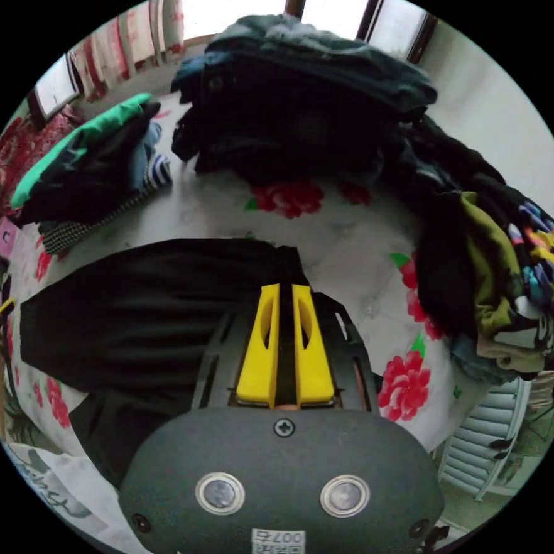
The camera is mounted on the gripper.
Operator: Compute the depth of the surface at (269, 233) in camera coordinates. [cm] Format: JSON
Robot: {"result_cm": 37.4}
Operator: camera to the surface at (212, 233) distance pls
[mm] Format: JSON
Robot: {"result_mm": 365}
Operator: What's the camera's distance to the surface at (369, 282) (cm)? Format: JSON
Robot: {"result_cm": 35.5}
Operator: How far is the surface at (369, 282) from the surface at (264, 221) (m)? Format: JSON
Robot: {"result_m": 0.265}
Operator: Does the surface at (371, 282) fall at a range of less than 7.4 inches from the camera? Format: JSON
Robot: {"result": false}
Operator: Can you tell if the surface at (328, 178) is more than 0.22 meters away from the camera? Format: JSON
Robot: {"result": true}
